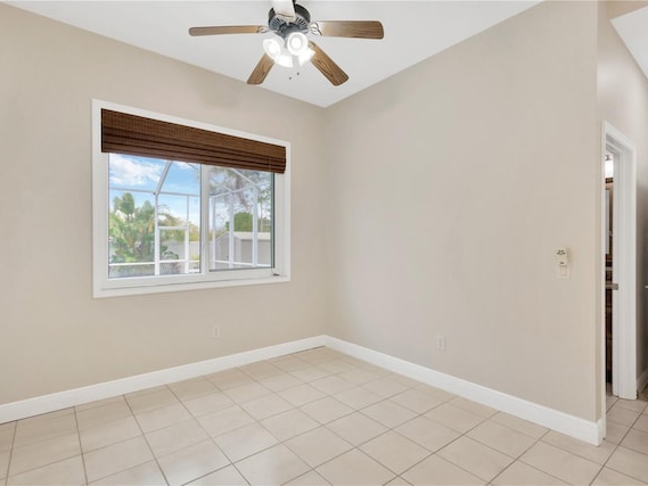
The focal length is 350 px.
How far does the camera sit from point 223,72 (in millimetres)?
3367

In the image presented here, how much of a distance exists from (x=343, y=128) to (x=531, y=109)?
2.01m

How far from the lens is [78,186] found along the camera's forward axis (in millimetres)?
2691

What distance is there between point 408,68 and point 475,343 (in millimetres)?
2491

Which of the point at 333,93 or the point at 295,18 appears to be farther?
the point at 333,93

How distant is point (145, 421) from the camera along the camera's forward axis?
96.3 inches

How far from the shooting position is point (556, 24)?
231cm

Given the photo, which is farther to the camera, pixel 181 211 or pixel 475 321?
pixel 181 211

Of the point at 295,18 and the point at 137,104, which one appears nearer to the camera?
the point at 295,18

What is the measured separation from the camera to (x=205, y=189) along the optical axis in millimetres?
3496

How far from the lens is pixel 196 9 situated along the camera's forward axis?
2.48m

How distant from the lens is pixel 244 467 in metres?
1.96

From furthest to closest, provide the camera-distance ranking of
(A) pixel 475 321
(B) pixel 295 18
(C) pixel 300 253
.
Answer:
(C) pixel 300 253, (A) pixel 475 321, (B) pixel 295 18

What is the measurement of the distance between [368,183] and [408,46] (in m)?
1.30

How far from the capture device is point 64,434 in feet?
7.48

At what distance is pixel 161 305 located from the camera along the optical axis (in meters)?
3.08

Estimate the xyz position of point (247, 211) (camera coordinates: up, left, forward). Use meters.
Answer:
(0.36, 0.86, 3.96)

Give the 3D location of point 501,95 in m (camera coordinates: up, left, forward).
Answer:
(1.10, -1.32, 2.60)

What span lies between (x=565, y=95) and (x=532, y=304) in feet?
4.62

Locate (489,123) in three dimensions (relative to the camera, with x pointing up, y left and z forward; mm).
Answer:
(914, -1262, 2674)

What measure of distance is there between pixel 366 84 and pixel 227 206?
6.34ft

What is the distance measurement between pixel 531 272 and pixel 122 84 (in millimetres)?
3481

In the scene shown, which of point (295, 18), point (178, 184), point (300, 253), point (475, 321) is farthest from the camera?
point (300, 253)
